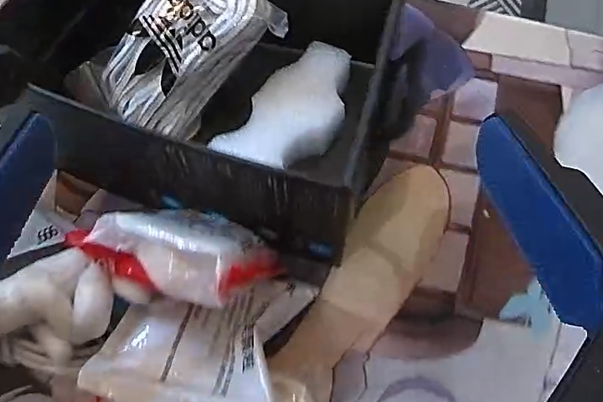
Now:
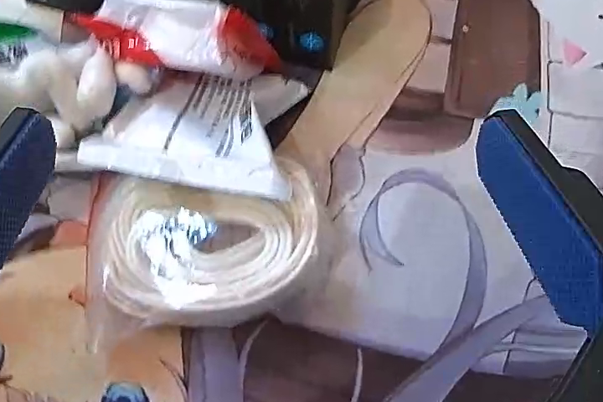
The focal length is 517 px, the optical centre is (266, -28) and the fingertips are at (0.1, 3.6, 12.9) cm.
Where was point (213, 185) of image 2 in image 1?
out of view
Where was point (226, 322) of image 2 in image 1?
out of view
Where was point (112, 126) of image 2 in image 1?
[110, 341]
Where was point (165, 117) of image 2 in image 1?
[164, 335]
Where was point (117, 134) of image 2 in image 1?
[115, 352]
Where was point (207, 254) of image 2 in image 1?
out of view
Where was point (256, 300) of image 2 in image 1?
out of view
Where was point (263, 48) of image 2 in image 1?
[266, 269]
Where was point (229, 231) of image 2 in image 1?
out of view
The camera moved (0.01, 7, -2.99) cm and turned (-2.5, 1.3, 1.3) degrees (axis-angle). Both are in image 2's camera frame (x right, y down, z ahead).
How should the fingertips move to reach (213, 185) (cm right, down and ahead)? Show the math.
Match in image 1: out of view, so can't triangulate
Depth ≈ 14.7 cm
Right of the camera ≈ -1.6 cm
Down from the camera ≈ 6.5 cm
Offset = (right, down, depth) - fingertips = (-1.6, 6.5, 14.7) - (0.1, 3.6, 12.9) = (-1.7, 2.9, 1.8) cm
Between the fingers? no
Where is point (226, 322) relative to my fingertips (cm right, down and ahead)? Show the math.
Match in image 1: out of view, so can't triangulate
Depth ≈ 13.0 cm
Right of the camera ≈ -1.2 cm
Down from the camera ≈ 10.6 cm
Offset = (right, down, depth) - fingertips = (-1.2, 10.6, 13.0) - (0.1, 3.6, 12.9) = (-1.3, 7.0, 0.1) cm
Between the fingers? no
